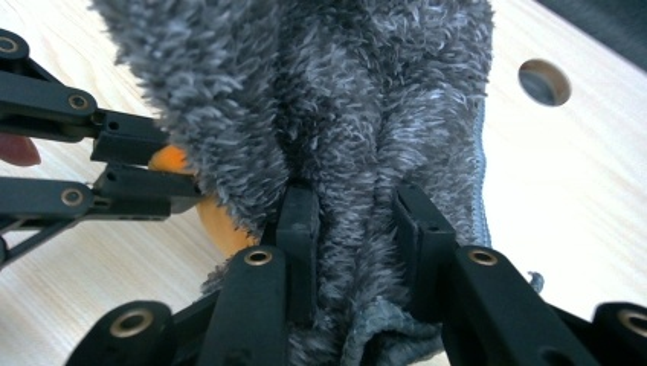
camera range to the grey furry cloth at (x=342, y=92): 3.5 in
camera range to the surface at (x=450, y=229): 2.9 in
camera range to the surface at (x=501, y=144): 10.6 in
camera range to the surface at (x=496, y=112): 11.0 in
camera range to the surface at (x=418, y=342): 3.2 in
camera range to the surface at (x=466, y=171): 4.2 in
